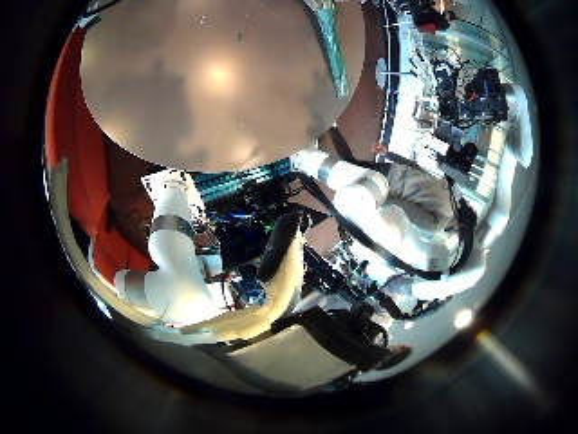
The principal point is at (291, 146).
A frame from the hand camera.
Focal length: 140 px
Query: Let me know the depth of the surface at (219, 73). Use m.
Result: 0.226 m from the camera.
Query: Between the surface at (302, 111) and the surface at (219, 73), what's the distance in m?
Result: They're about 0.226 m apart.
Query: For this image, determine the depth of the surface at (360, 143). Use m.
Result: The surface at (360, 143) sits about 2.196 m away.
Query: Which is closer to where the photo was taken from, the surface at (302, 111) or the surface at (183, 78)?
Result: The surface at (183, 78) is closer.
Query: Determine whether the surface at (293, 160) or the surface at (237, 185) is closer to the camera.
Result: That would be the surface at (237, 185).
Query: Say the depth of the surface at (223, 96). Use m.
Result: It's 0.246 m away.
